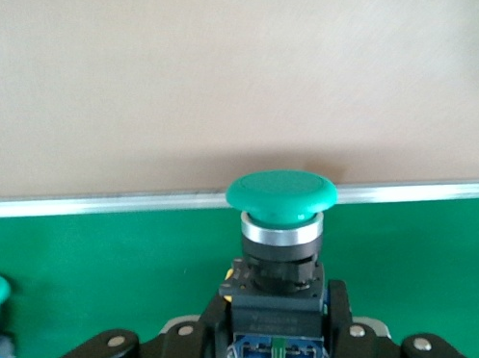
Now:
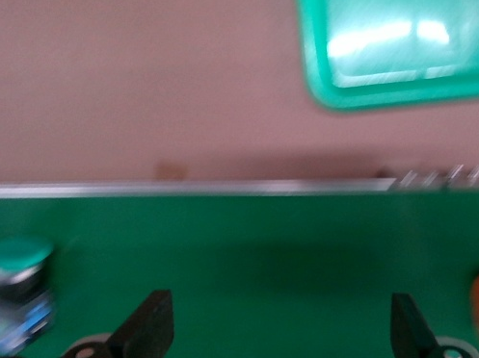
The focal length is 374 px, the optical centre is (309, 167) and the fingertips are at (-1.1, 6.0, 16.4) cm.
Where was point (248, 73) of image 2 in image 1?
[435, 46]
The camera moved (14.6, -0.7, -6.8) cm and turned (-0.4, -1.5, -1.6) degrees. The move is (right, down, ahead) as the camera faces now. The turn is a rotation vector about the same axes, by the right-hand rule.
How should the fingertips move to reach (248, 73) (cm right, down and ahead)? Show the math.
Match in image 1: (435, 46)
Lens distortion: small
With the camera's turn undone = (435, 46) rotated by (0.4, 1.5, 1.6) degrees = (450, 46)
Shift in x = 450 - 248 = 202 px
Pixels from centre = 450 - 309 = 141 px
Depth = (focal length * move right - pixels from centre * move ahead) / shift = (374 * 14.6 - 141 * (-6.8)) / 202 = (5460.4 - (-958.8)) / 202 = 6419.2 / 202 = 31.8 cm
Right of the camera = (x - centre x) * depth / focal length = (248 - 309) * 31.8 / 374 = -5.2 cm
Down from the camera = (y - centre y) * depth / focal length = (73 - 167) * 31.8 / 374 = -8.0 cm
Offset = (right, down, depth) - fingertips = (-5.2, -8.0, 31.8) - (-1.1, 6.0, 16.4) = (-4.1, -14.0, 15.4) cm
Between the fingers? no
